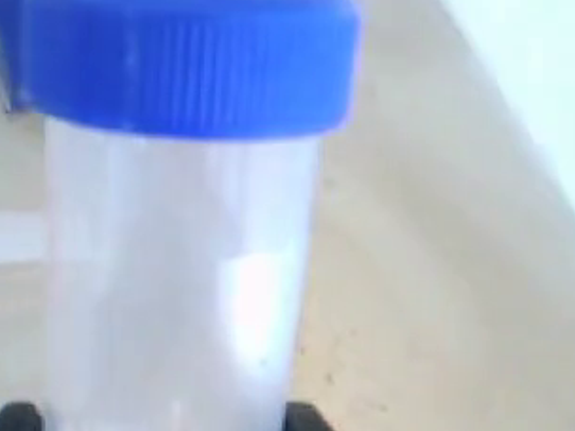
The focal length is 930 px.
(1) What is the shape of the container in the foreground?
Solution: It is roughly cylindrical, like a tube.
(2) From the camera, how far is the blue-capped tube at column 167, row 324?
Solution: Along the camera's viewing axis, the blue-capped tube at column 167, row 324 is 9.0 cm out.
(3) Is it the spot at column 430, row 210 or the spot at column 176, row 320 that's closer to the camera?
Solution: Of the two, the spot at column 430, row 210 and the spot at column 176, row 320, the one nearest the camera is the spot at column 176, row 320.
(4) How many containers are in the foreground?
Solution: There is one container in the foreground.
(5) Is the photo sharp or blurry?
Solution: The photo is blurry.
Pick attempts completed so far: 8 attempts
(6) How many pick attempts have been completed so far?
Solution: 8 attempts
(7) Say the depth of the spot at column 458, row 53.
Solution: The range from the camera to the spot at column 458, row 53 is 29.0 cm.
